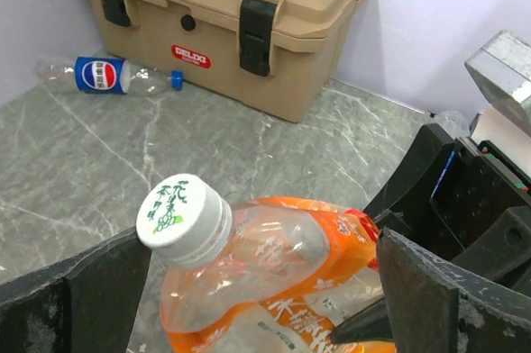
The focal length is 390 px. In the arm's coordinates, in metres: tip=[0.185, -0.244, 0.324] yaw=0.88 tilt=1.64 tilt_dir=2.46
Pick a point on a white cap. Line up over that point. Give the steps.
White cap: at (185, 212)
Going straight down, the gripper lands at: (260, 254)
Gap right in the image: about -0.027 m
Gap up in the image: about -0.007 m, after correcting for the viewing angle (in raw pixels, the point is above the landing spot)
Image right, in the arm's axes = (cos(yaw), sin(yaw)) = (cos(0.88), sin(0.88)) = (0.637, 0.771)
Image up, in the arm's axes = (-sin(yaw), cos(yaw)) = (-0.771, 0.637)
Move = gap right * image right + gap up * image up = -0.027 * (0.637, 0.771) + (-0.007) * (-0.771, 0.637) = (-0.012, -0.025) m
Target = tip + move = (0.185, -0.244) + (-0.012, -0.025) = (0.173, -0.269) m
Length of the move = sqrt((-0.012)^2 + (-0.025)^2) = 0.028 m
Lined up already (within 0.02 m)? 0.028 >= 0.02, so no
